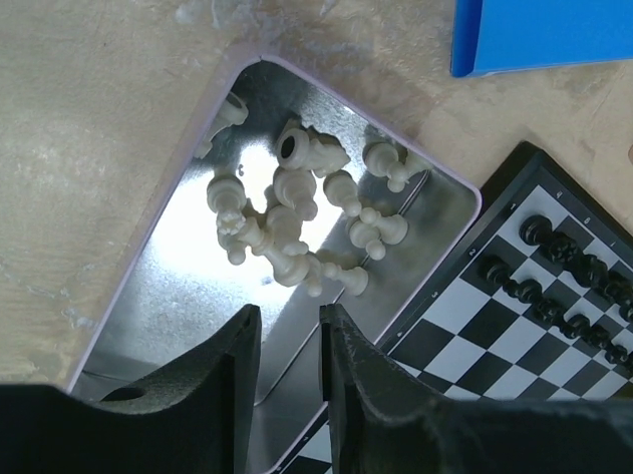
Estimate the camera's range to the point at (407, 369). [centimetres] Approx. 26.8 centimetres
I need to know: is the point at (413, 220) over 10 centimetres from the camera? Reply YES or NO. YES
distance from camera to the point at (52, 356)? [centimetres] Approx. 22.1 centimetres
Find the distance between the point at (327, 181) and the point at (52, 356). [centimetres] Approx. 16.7 centimetres
For this image, determine the depth of the point at (540, 91). [centimetres] Approx. 21.6 centimetres
